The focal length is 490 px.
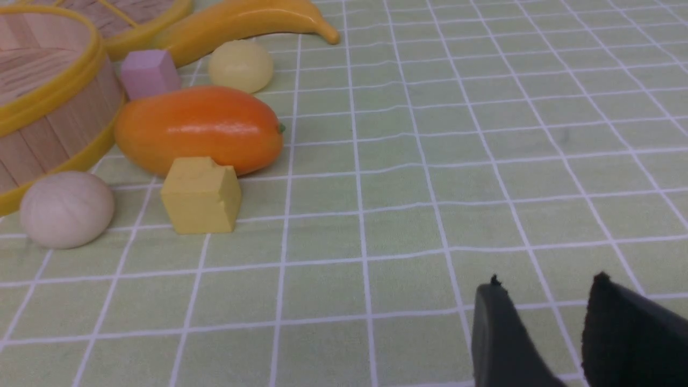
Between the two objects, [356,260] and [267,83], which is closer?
[356,260]

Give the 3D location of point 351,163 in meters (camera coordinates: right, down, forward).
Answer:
(-0.002, -0.029, 0.364)

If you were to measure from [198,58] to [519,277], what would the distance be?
1.223 ft

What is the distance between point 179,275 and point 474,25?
1.291 ft

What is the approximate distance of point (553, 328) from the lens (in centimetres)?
25.1

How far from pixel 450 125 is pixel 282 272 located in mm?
185

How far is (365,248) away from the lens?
302 mm

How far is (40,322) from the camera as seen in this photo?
0.279 m

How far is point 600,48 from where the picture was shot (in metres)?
0.457

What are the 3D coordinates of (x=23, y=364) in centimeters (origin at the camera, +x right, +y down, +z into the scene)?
(-17.7, 8.7, 26.1)

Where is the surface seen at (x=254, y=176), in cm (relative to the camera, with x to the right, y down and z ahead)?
(-7.3, -1.9, 35.9)

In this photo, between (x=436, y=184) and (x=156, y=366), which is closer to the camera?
(x=156, y=366)

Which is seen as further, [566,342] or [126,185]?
[126,185]

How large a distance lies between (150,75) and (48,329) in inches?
8.62

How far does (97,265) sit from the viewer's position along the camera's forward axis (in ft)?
1.008

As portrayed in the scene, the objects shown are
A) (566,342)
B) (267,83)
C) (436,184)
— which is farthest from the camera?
(267,83)

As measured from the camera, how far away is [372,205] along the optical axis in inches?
12.95

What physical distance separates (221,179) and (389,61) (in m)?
0.243

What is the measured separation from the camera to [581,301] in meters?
0.261

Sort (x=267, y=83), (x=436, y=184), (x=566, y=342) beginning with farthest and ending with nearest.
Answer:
(x=267, y=83) > (x=436, y=184) > (x=566, y=342)

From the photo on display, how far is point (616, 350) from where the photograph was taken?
9.5 cm

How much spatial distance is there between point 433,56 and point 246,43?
6.97 inches

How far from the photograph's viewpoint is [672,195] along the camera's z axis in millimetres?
313
